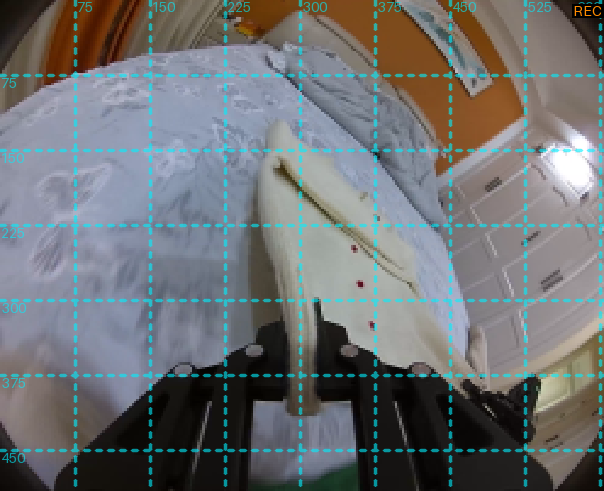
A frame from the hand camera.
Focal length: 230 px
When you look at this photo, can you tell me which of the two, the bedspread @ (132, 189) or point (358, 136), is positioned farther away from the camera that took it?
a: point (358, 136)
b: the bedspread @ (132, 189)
a: point (358, 136)
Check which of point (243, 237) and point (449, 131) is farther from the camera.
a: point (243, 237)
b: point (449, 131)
b: point (449, 131)
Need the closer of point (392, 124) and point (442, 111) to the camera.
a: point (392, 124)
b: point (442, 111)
a: point (392, 124)
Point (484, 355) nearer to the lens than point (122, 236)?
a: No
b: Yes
a: No
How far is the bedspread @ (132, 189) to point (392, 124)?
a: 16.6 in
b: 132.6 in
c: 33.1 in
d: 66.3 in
d: 66.3 in
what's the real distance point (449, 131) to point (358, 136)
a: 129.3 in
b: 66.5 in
b: 66.5 in
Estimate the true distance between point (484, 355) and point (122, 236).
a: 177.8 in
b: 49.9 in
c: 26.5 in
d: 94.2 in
b: 49.9 in
